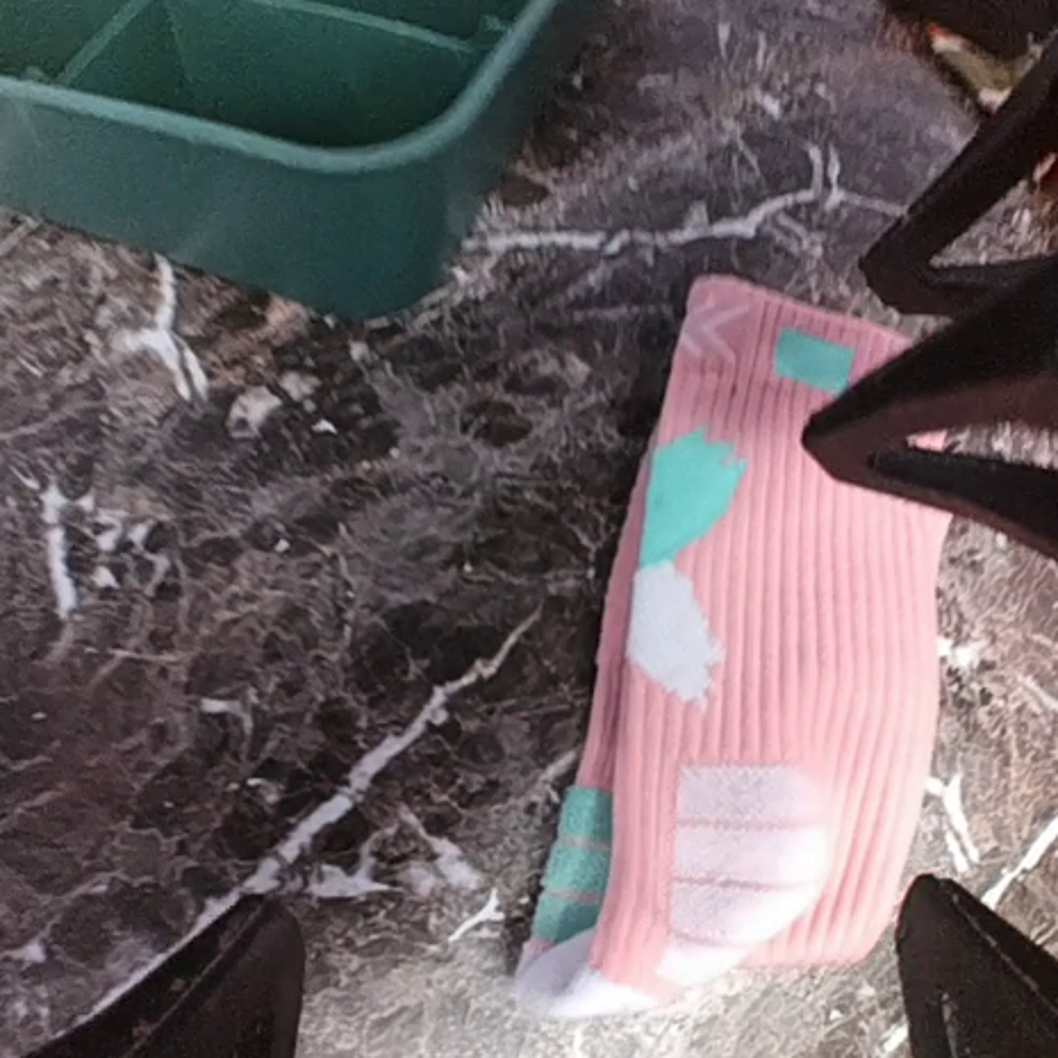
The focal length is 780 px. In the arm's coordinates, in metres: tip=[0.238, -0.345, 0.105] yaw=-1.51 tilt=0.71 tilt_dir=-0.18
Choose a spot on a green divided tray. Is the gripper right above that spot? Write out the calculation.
Green divided tray: at (292, 149)
Going straight down, the gripper lands at: (523, 843)
Offset right in the picture ≈ -0.056 m
Offset up in the picture ≈ 0.138 m
Picture right, in the arm's axes = (cos(yaw), sin(yaw)) = (cos(-1.51), sin(-1.51)) = (0.061, -0.998)
Picture up, in the arm's axes = (-sin(yaw), cos(yaw)) = (0.998, 0.061)
Move = offset right × picture right + offset up × picture up = -0.056 × (0.061, -0.998) + 0.138 × (0.998, 0.061) = (0.134, 0.064) m
Target = tip + move = (0.238, -0.345) + (0.134, 0.064) = (0.372, -0.281) m
Distance to move = √(0.134² + 0.064²) = 0.148 m
Lined up (within 0.02 m)? 0.148 ≥ 0.02, so no
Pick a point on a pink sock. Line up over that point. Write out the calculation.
Pink sock: at (763, 729)
Going straight down, the gripper lands at: (523, 843)
Offset right in the picture ≈ 0.056 m
Offset up in the picture ≈ 0.028 m
Picture right, in the arm's axes = (cos(yaw), sin(yaw)) = (cos(-1.51), sin(-1.51)) = (0.061, -0.998)
Picture up, in the arm's axes = (-sin(yaw), cos(yaw)) = (0.998, 0.061)
Move = offset right × picture right + offset up × picture up = 0.056 × (0.061, -0.998) + 0.028 × (0.998, 0.061) = (0.031, -0.054) m
Target = tip + move = (0.238, -0.345) + (0.031, -0.054) = (0.269, -0.399) m
Distance to move = √(0.031² + (-0.054)²) = 0.062 m
Lined up before moving (within 0.02 m)? 0.062 ≥ 0.02, so no
